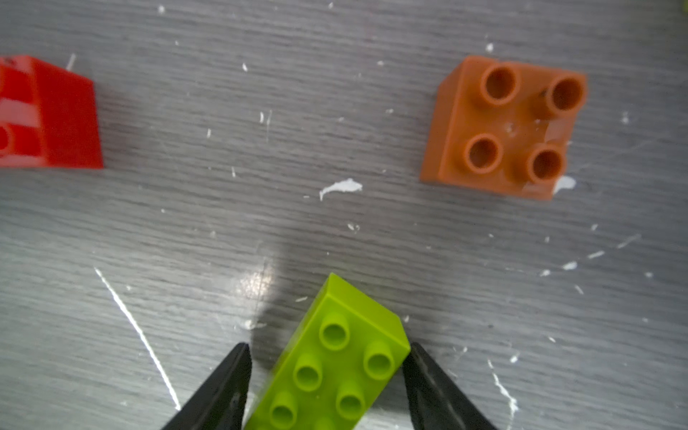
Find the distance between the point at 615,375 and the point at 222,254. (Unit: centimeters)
roughly 15 cm

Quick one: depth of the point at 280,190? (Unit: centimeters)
roughly 9 cm

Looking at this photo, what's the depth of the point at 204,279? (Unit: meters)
roughly 0.10 m

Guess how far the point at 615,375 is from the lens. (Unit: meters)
roughly 0.09 m

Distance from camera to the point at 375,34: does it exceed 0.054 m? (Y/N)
Y

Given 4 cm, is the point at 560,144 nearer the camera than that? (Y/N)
N

